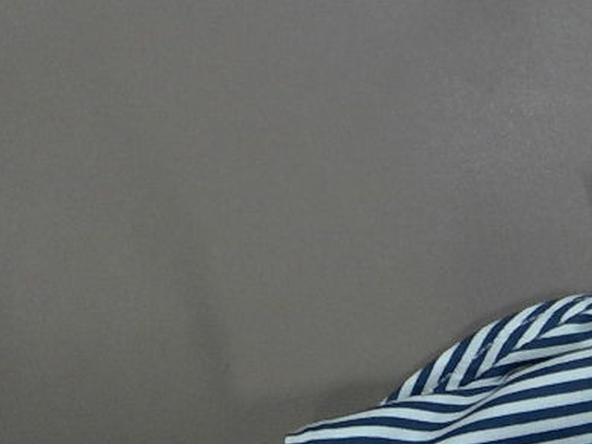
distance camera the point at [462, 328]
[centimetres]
22.9

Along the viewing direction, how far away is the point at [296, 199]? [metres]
0.241

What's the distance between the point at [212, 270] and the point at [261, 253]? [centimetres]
1.7

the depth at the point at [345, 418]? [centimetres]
20.8

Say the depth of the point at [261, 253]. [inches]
9.3

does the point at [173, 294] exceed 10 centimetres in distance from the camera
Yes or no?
yes

